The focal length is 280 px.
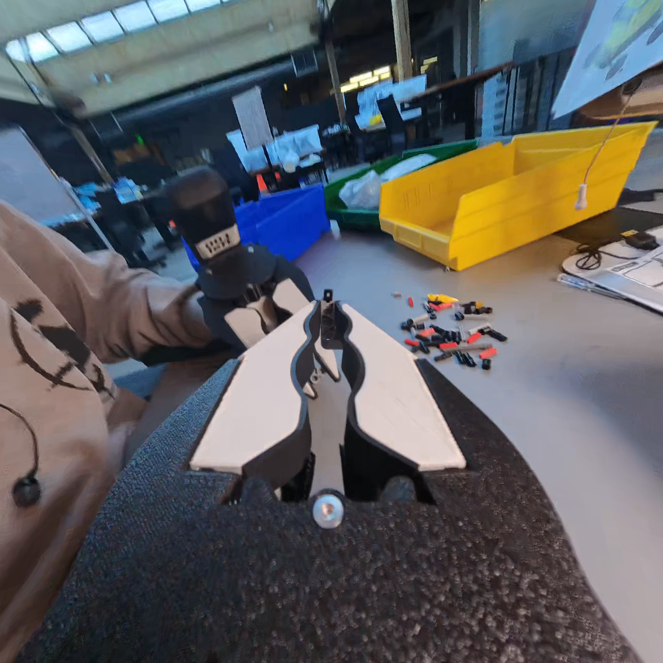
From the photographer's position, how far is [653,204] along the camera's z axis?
39.3cm

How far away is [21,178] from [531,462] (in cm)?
350.2

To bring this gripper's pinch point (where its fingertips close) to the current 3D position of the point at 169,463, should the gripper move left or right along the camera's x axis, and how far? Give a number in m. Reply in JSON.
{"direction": "left", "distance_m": 0.037}

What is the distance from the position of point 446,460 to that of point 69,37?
7.86 m

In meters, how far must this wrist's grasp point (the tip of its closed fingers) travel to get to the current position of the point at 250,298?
0.12

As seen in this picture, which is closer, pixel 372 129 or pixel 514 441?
pixel 514 441

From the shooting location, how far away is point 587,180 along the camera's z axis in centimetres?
36.0

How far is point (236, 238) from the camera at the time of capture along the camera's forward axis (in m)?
0.26

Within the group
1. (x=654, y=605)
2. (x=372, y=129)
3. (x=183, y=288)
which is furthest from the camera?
(x=372, y=129)

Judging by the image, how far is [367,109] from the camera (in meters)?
4.74

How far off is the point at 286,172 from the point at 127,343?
8.172 feet

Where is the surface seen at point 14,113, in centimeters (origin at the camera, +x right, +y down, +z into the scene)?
(-500.6, -344.5, 439.5)

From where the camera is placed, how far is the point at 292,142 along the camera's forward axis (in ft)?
8.48

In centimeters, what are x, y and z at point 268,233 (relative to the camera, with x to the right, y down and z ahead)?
(-11.4, -17.7, 50.4)

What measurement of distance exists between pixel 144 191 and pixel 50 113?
9.354ft

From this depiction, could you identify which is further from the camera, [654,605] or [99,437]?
[99,437]

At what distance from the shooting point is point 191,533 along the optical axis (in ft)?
0.16

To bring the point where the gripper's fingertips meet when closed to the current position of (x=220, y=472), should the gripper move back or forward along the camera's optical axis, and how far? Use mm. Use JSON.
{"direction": "back", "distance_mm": 91}

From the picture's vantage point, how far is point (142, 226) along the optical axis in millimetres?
4573

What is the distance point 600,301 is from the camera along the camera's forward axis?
27.2 centimetres

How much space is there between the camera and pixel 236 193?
3560 millimetres

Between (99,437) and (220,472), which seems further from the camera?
(99,437)

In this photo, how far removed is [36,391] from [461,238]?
0.46 metres

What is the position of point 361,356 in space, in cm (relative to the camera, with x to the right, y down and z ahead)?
(1.0, 0.9, 9.7)

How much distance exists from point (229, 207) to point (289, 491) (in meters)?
0.21

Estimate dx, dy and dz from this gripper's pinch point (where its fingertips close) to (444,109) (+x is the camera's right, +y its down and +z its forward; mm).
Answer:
(1572, -3069, 3713)

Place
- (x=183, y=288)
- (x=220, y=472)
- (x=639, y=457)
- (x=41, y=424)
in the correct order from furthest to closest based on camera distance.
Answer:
(x=183, y=288) > (x=41, y=424) > (x=639, y=457) > (x=220, y=472)
